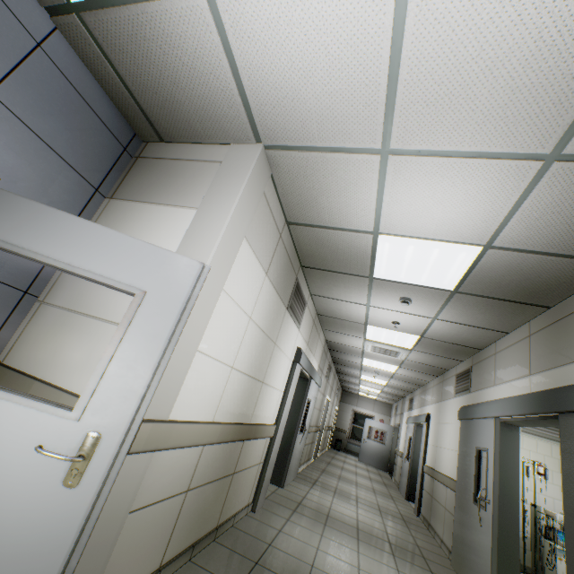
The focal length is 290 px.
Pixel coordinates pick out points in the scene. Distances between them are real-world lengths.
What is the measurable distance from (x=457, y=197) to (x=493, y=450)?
3514mm

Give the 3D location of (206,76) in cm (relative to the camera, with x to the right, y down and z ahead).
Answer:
(-55, -145, 197)

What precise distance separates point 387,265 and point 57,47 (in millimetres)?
3453

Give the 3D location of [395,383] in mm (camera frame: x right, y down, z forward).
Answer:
(3936, 3483, 10367)

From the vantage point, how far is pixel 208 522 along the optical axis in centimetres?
279

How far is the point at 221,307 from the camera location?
89.6 inches

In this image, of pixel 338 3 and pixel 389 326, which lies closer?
pixel 338 3

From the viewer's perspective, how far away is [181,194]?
2348 millimetres

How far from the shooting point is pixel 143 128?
2.60 metres

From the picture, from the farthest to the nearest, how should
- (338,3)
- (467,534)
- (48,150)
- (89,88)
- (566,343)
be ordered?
1. (467,534)
2. (566,343)
3. (89,88)
4. (48,150)
5. (338,3)

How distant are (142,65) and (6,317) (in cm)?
201

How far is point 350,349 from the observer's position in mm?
7789

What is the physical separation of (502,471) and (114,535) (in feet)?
14.4

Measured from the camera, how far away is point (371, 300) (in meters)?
4.48

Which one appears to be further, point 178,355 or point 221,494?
point 221,494

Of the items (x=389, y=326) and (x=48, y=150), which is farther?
(x=389, y=326)

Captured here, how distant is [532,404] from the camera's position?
304 cm

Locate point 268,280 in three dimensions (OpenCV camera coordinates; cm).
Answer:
(-20, -7, 312)

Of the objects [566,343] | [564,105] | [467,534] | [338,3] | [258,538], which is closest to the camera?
[338,3]

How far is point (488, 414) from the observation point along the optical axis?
402cm

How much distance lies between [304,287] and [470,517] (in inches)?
159

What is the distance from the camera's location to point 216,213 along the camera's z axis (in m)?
2.14

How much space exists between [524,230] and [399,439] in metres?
12.1
